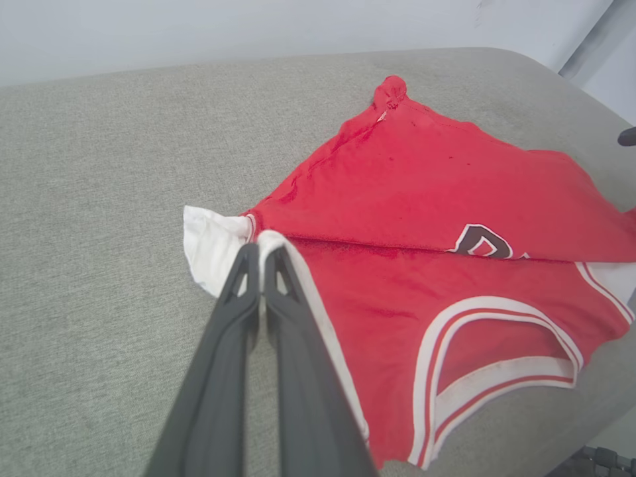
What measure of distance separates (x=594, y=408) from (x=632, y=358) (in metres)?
0.062

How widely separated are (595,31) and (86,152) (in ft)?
4.604

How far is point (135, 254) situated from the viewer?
0.219 metres

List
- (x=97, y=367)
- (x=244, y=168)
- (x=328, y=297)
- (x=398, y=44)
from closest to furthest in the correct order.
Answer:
(x=97, y=367) → (x=328, y=297) → (x=244, y=168) → (x=398, y=44)

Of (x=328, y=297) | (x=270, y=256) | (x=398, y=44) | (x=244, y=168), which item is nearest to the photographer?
(x=270, y=256)

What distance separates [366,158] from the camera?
32.5cm

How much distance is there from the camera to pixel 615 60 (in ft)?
3.257

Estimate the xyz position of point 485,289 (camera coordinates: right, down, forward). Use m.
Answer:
(0.128, 0.040, 0.266)

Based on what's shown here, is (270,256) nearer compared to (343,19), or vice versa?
(270,256)

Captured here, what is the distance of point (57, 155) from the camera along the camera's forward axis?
0.844ft

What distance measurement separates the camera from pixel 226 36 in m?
0.545

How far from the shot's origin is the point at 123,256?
0.216 m

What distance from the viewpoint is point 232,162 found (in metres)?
0.288

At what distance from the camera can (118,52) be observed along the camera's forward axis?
0.481m

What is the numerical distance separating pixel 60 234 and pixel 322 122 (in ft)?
0.866

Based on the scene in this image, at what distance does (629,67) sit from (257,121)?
1230 millimetres

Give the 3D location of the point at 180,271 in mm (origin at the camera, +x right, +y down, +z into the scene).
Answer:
(-97, 23, 220)

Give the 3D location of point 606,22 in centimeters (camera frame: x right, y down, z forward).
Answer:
(85.3, -63.8, 97.2)

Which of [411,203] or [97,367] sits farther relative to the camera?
[411,203]

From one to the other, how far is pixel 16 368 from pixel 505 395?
0.313 meters

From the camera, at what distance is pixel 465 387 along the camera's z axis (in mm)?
227

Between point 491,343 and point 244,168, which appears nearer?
point 491,343

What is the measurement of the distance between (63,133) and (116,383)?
0.805 ft
